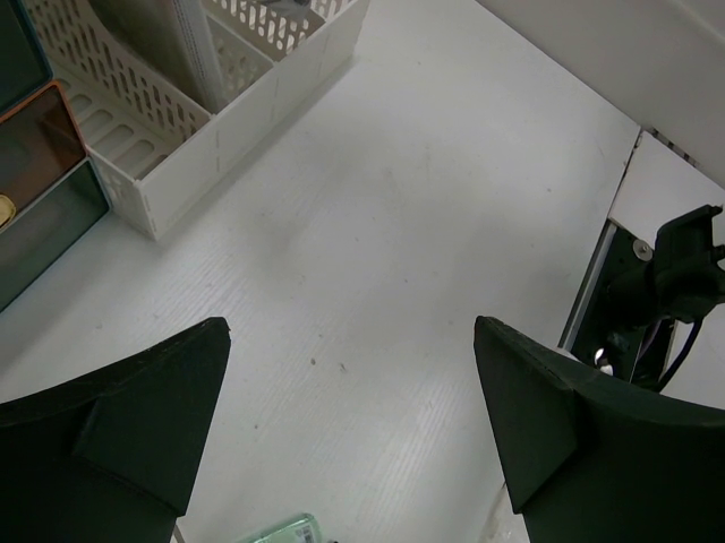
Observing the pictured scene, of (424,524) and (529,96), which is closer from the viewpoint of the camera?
(424,524)

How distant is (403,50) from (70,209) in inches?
16.68

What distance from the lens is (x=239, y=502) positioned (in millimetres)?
335

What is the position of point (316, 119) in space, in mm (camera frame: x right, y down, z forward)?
(-53, -172, 479)

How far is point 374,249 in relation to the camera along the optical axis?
0.445m

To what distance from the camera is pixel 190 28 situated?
284mm

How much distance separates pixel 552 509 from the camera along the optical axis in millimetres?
88

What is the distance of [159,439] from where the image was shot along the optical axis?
100mm

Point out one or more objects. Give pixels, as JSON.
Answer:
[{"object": "green highlighter", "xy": [278, 532]}]

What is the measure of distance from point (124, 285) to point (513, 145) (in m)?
0.463

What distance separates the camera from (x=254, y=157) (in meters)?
0.441

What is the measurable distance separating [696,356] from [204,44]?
23.78 inches

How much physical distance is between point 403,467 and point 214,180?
12.16 inches

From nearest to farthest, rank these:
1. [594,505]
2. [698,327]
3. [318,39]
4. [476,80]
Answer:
1. [594,505]
2. [318,39]
3. [698,327]
4. [476,80]

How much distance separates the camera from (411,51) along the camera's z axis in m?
0.558

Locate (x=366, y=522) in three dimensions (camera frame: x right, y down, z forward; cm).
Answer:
(0.1, 19.8, 35.6)

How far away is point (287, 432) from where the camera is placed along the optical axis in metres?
0.362

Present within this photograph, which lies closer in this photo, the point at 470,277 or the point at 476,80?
the point at 470,277
